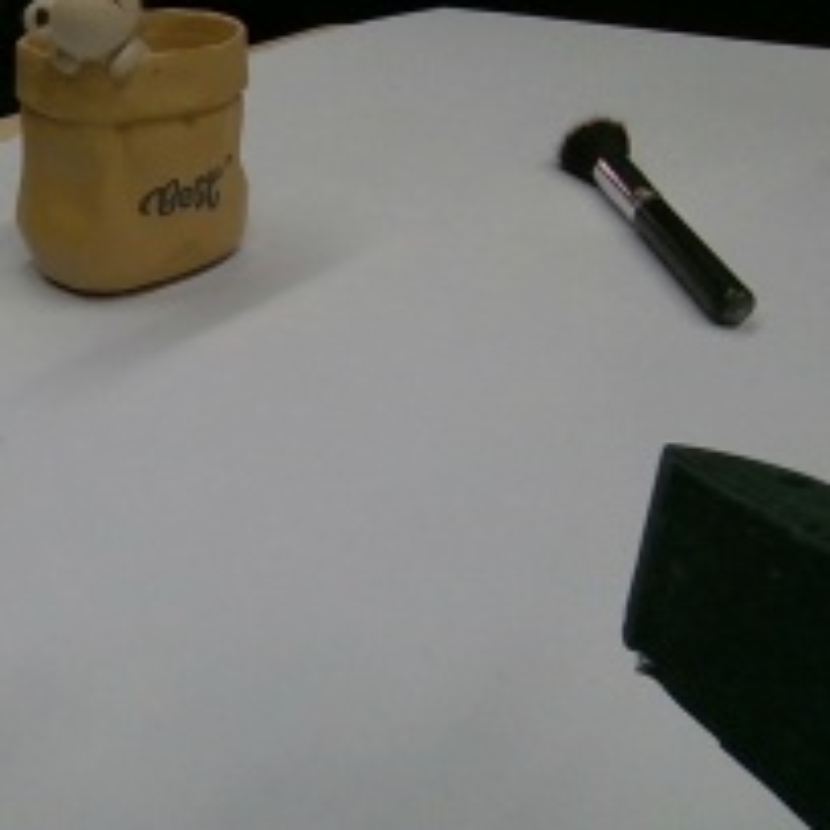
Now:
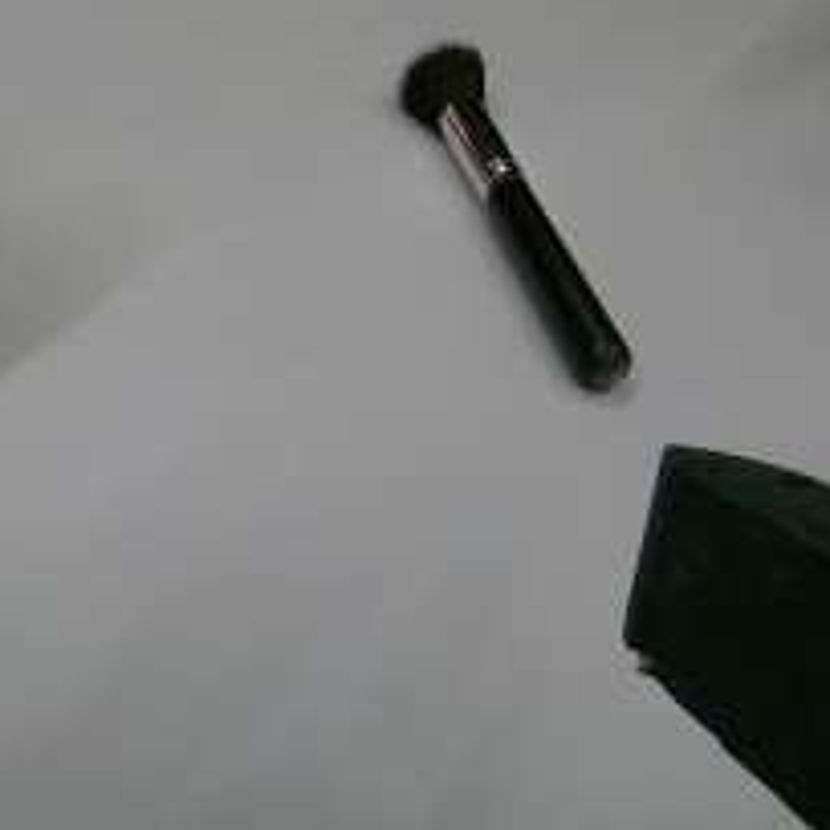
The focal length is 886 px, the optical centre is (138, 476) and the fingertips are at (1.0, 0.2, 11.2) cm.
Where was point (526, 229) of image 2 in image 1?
[667, 226]
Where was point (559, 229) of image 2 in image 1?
[692, 226]
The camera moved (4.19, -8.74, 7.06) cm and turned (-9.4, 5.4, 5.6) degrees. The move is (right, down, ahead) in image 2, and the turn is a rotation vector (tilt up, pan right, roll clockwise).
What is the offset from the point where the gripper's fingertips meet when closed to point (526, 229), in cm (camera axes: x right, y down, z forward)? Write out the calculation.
In image 1: (667, 226)
Lens distortion: small
Corrected for the turn = (667, 226) rotated by (9.4, -5.4, -5.6) degrees = (556, 29)
Disparity in y = 29 - 229 = -200 px
Pixels from centre = 29 - 476 = -447 px
Depth = (focal length * move down - pixels from centre * move ahead) / disparity = (886 * (-8.74) - (-447) * 7.06) / (-200) = (-7743.64 - (-3155.82)) / (-200) = -4587.82 / (-200) = 22.9 cm
Right of the camera = (x - centre x) * depth / focal length = (526 - 138) * 22.9 / 886 = 10.0 cm
Down from the camera = (y - centre y) * depth / focal length = (229 - 476) * 22.9 / 886 = -6.4 cm
Offset = (right, down, depth) - fingertips = (10.0, -6.4, 22.9) - (1.0, 0.2, 11.2) = (9.0, -6.6, 11.7) cm
Would the fingertips close on that exact spot? no
